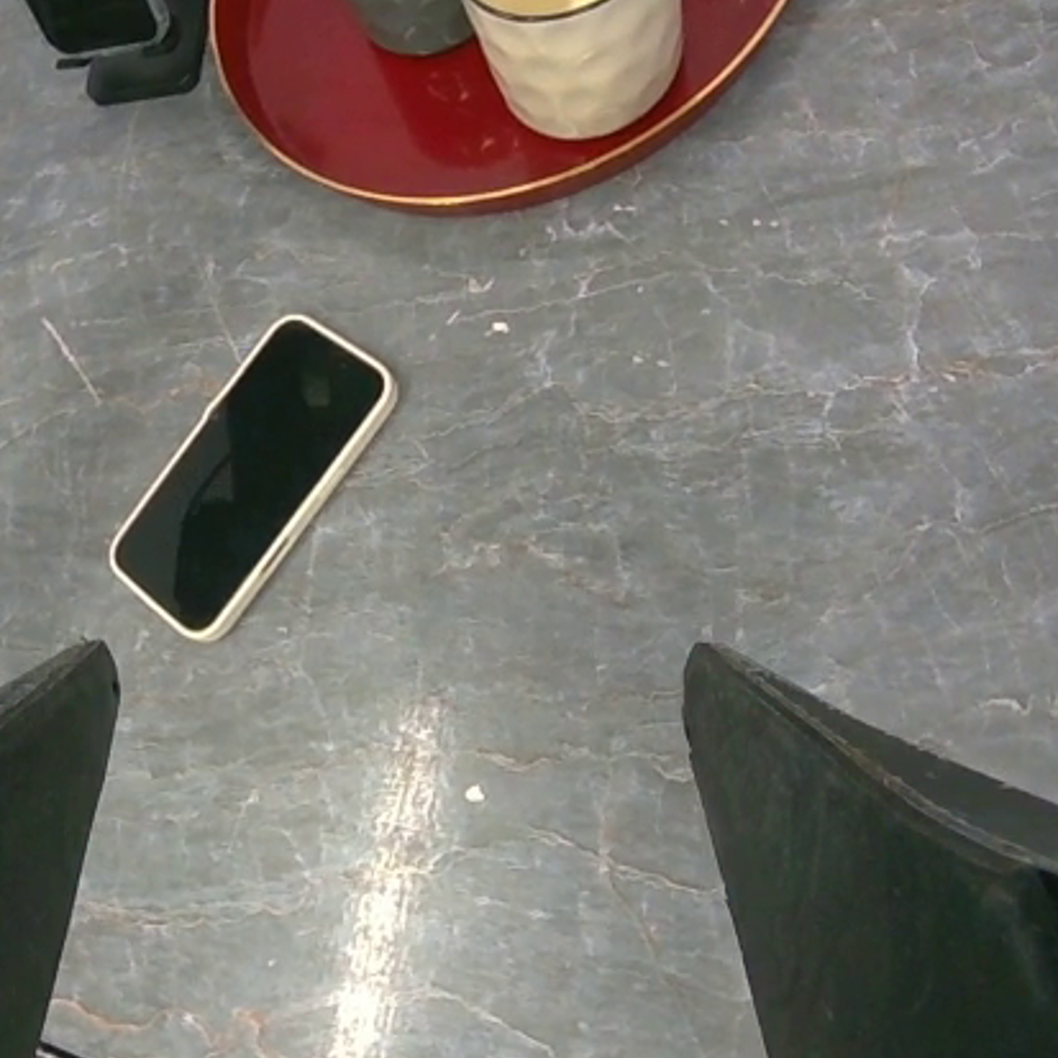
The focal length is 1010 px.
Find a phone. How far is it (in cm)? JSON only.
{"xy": [308, 398], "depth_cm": 46.0}
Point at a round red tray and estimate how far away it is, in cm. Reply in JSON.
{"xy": [390, 129], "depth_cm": 49.2}
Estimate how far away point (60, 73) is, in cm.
58.5
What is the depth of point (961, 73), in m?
0.413
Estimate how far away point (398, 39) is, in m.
0.487
